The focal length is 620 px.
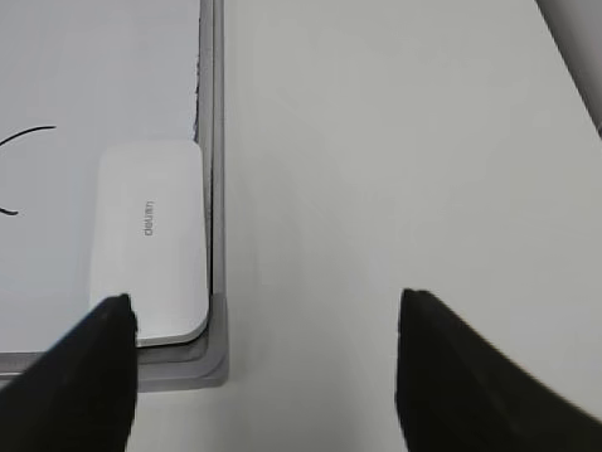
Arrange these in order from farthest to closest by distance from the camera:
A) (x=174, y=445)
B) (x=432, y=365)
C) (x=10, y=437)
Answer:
(x=174, y=445), (x=432, y=365), (x=10, y=437)

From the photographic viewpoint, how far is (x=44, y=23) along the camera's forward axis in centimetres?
47.4

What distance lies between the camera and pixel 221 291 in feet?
1.15

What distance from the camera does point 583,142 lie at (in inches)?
17.57

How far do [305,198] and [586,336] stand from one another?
0.18 meters

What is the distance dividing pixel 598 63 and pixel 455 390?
1.552ft

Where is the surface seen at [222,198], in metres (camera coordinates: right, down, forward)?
(-0.050, -0.018, 0.391)

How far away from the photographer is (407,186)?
0.41 meters

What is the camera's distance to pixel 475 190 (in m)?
0.41

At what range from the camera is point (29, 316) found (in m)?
0.34

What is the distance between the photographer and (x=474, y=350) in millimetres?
96

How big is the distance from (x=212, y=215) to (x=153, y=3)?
0.714 feet

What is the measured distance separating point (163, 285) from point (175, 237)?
0.099ft

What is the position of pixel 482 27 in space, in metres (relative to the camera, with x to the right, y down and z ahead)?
(0.149, -0.163, 0.512)

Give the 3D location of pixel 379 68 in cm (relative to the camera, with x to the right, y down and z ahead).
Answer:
(6.1, -12.1, 47.7)

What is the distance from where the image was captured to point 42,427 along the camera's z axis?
0.07m

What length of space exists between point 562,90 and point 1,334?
1.372ft

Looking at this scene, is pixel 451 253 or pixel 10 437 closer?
pixel 10 437

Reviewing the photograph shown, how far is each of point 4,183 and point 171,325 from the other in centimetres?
16.2

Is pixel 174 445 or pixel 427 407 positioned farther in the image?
pixel 174 445

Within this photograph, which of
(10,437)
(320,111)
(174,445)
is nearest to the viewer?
(10,437)

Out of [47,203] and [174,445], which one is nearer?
[174,445]

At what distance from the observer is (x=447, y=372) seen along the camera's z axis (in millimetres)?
93
